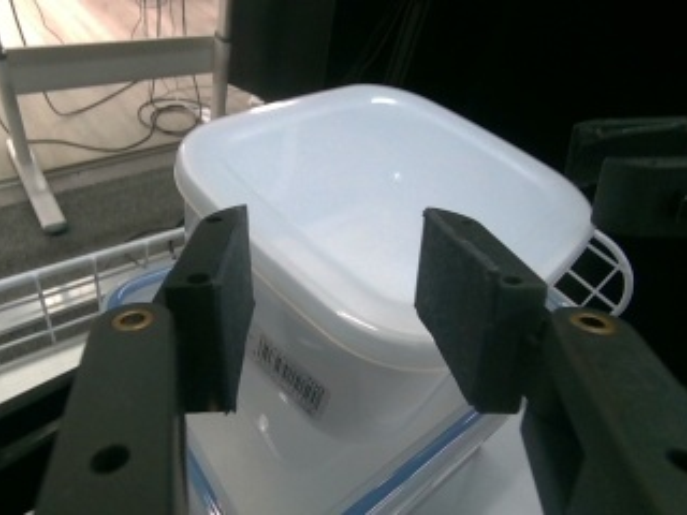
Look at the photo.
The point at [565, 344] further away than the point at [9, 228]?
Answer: nope
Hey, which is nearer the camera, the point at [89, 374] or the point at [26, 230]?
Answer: point at [89, 374]
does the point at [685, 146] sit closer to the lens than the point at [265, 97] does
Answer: yep
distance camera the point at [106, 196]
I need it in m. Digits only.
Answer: 1.54
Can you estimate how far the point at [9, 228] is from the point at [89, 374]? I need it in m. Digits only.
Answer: 1.61
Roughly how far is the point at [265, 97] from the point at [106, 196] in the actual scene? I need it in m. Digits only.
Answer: 0.69
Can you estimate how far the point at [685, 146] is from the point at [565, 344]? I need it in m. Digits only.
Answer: 0.18
